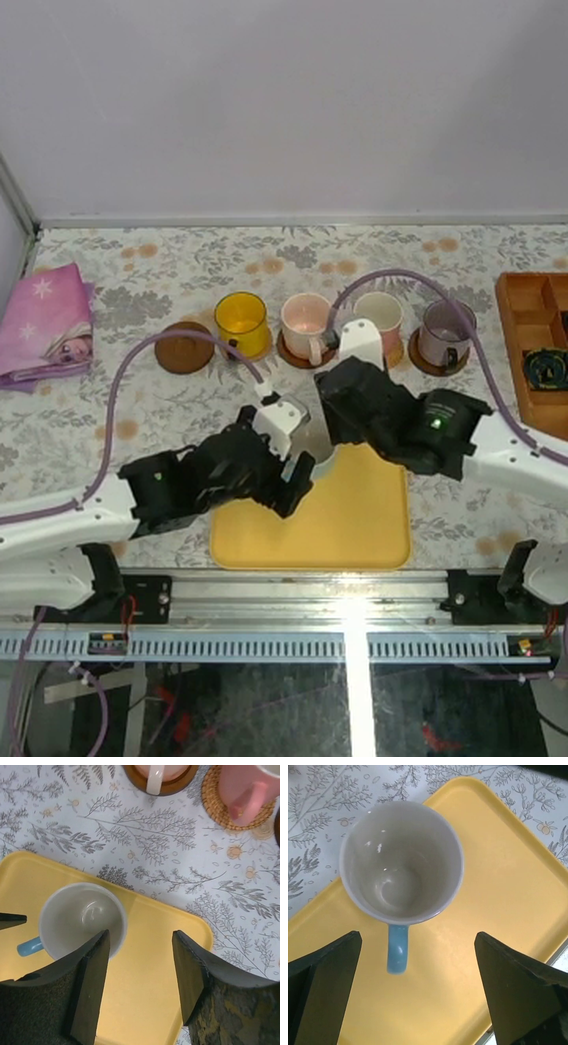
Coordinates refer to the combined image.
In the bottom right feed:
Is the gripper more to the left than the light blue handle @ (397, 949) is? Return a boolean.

false

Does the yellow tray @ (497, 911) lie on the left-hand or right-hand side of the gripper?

right

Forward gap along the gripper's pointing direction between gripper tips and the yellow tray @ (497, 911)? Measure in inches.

3.1in

